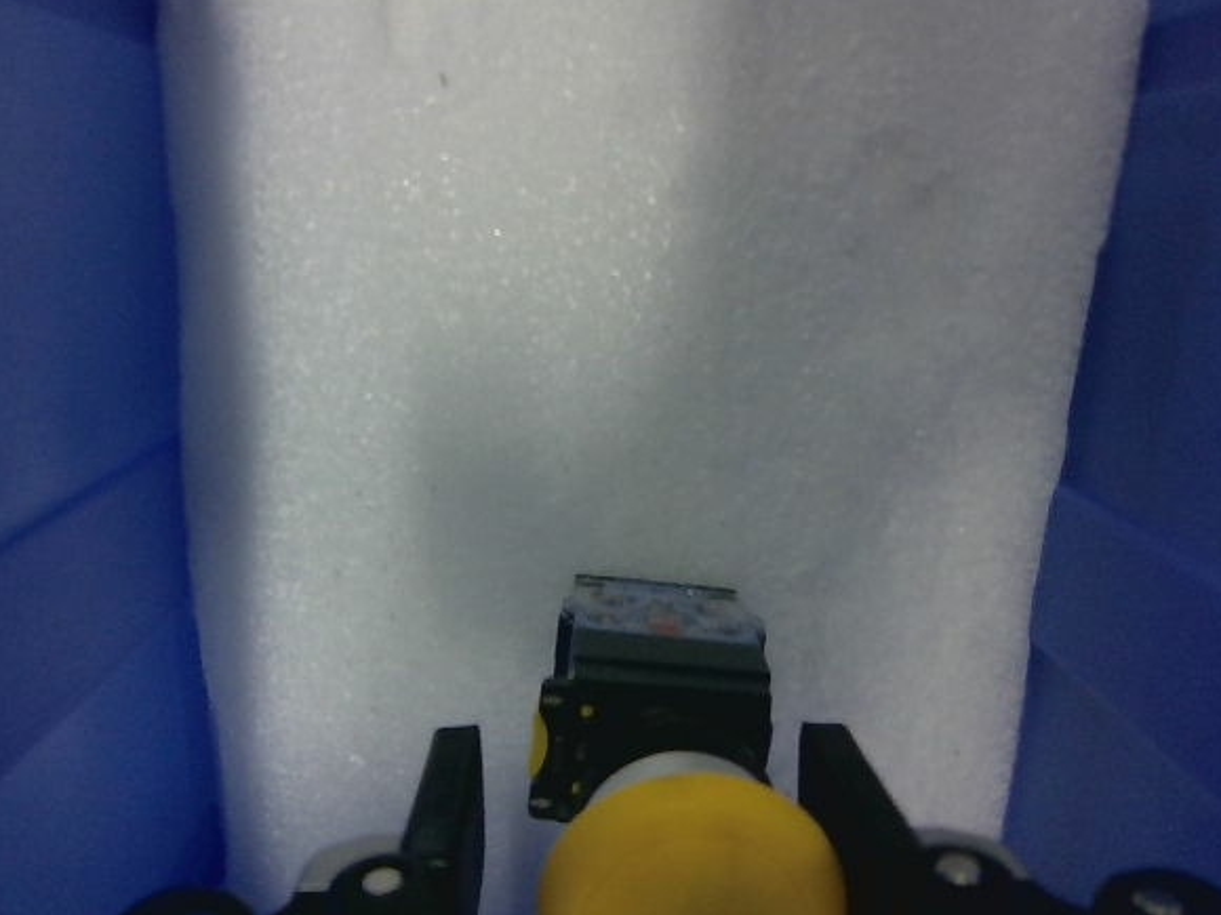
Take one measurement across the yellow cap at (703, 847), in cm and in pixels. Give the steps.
True size: about 3.5 cm
Edges: (554, 847), (830, 847)
Size in pixels = 830 - 554 = 276 px
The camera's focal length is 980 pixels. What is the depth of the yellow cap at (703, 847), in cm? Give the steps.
Depth = focal length * true size / size in pixels = 980 * 3.5 / 276 = 12.4 cm
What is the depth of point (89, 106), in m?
0.15
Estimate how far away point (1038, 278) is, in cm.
17.7
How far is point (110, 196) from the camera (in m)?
0.16
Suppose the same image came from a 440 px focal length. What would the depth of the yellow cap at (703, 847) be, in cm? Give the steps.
Depth = focal length * true size / size in pixels = 440 * 3.5 / 276 = 5.6 cm
